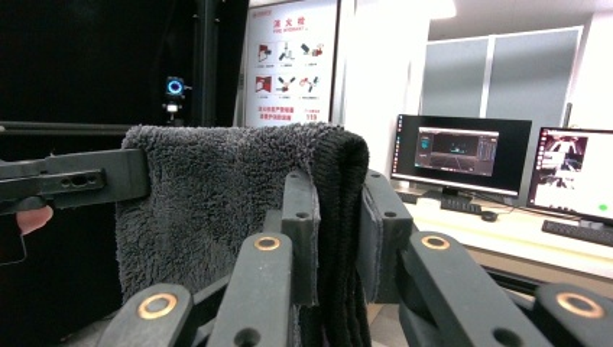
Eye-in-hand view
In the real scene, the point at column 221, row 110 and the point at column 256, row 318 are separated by 157.2 centimetres, point to point.
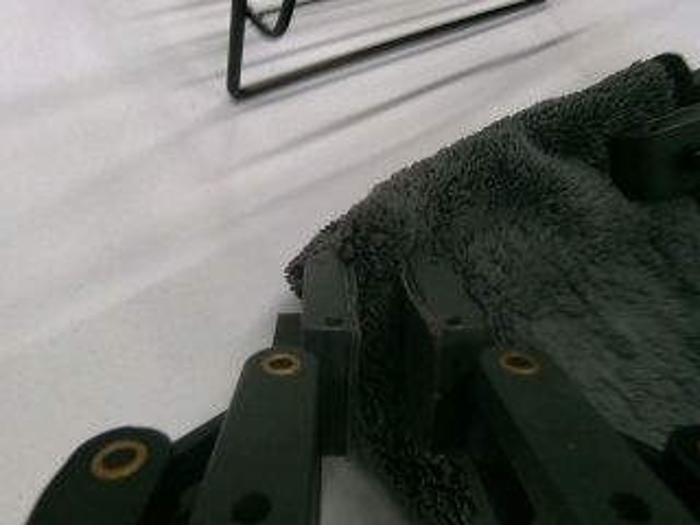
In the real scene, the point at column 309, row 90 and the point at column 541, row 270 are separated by 10.5 centimetres, point to point.
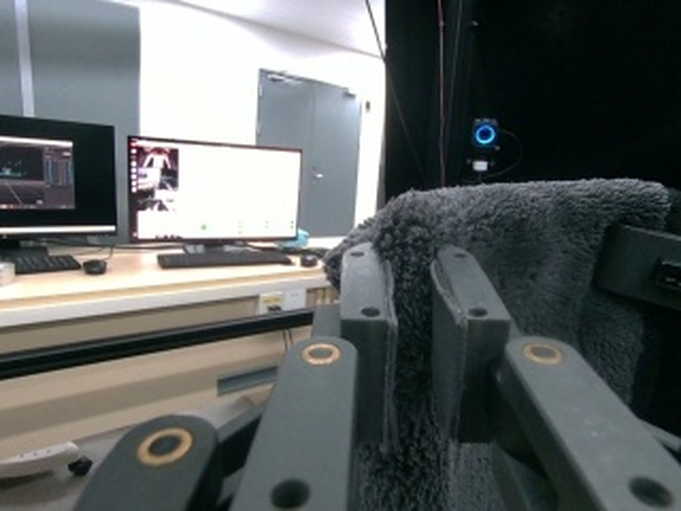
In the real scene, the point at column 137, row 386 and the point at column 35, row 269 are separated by 43.1 centimetres, point to point.
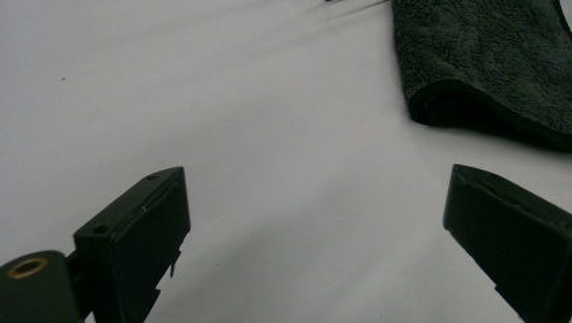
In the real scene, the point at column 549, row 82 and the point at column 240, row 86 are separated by 20.9 centimetres, point to point.
